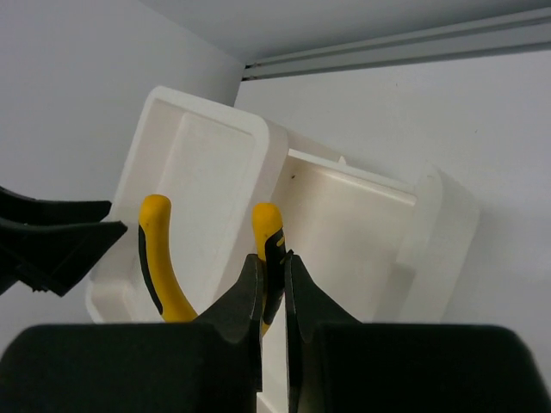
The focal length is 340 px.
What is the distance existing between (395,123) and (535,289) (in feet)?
0.83

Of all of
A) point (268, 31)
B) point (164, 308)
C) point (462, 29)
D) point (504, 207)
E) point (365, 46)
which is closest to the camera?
point (164, 308)

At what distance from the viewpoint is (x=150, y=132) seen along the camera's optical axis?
366 millimetres

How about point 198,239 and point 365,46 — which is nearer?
point 198,239

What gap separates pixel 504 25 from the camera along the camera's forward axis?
377 millimetres

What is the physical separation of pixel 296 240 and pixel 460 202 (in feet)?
0.49

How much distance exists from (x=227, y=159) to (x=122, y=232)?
145 mm

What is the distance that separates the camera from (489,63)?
1.250 feet

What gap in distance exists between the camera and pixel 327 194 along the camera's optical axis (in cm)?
30.6

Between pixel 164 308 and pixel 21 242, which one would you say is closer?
pixel 164 308

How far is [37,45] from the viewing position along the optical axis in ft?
1.98

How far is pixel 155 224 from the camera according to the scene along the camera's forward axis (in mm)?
142

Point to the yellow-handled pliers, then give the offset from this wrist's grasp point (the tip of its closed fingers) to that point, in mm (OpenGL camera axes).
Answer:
(162, 258), offset (-49, 1, 1)

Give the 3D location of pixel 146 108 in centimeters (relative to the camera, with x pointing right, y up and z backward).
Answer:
(-14.6, 11.0, -36.3)

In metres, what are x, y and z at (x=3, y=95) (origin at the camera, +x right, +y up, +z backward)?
(-0.489, 0.203, -0.588)

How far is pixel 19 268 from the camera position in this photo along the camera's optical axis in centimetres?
29.9

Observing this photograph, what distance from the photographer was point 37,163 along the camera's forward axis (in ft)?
2.11

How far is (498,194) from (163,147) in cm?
36.4
